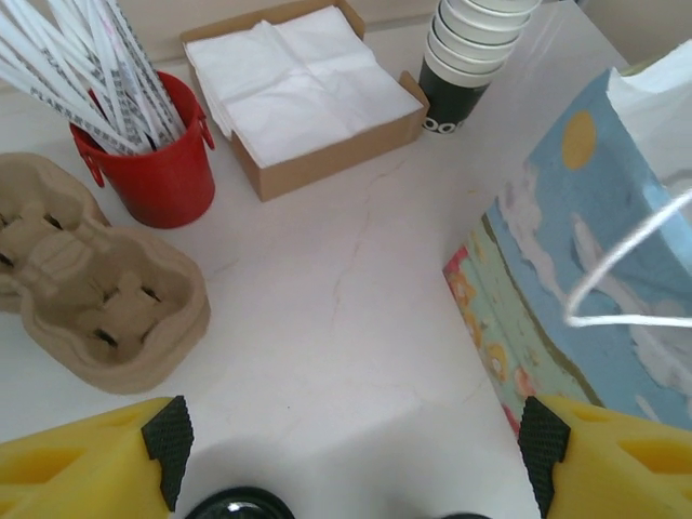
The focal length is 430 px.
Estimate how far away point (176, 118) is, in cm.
39.5
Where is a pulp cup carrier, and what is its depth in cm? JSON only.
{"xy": [97, 292], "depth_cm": 32.6}
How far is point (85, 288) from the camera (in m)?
0.316
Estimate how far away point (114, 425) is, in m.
0.077
